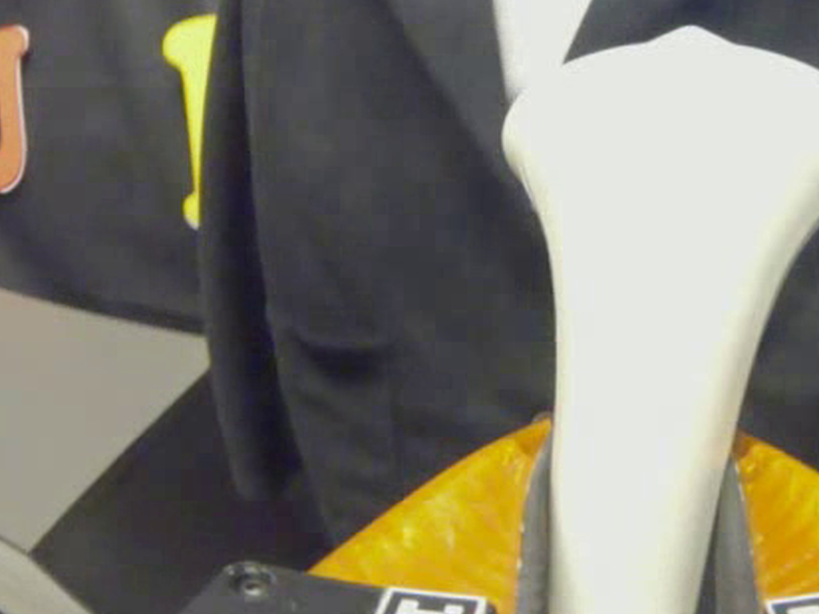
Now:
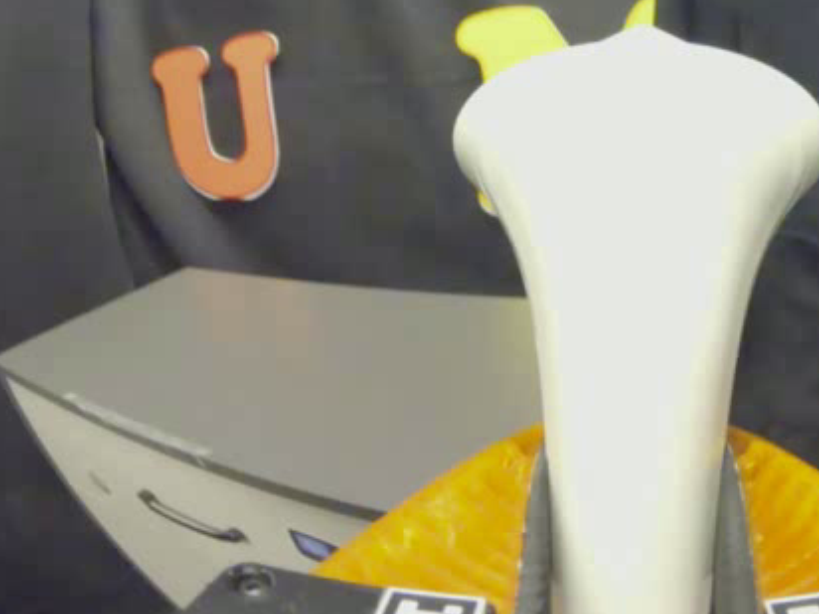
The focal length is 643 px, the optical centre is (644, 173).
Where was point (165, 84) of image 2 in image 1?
out of view
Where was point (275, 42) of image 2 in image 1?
[25, 37]
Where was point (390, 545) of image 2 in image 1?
on the gripper
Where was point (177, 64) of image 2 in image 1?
out of view
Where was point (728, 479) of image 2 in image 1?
on the gripper
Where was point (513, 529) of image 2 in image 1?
on the gripper
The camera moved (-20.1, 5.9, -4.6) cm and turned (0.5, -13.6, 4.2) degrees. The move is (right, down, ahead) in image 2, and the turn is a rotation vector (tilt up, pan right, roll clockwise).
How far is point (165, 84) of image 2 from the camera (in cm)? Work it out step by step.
In image 1: out of view, so can't triangulate
Depth by eye ≈ 80.7 cm
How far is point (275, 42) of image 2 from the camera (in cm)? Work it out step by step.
In image 1: (25, 37)
Lens distortion: too large to triangulate
Depth by eye ≈ 78.2 cm
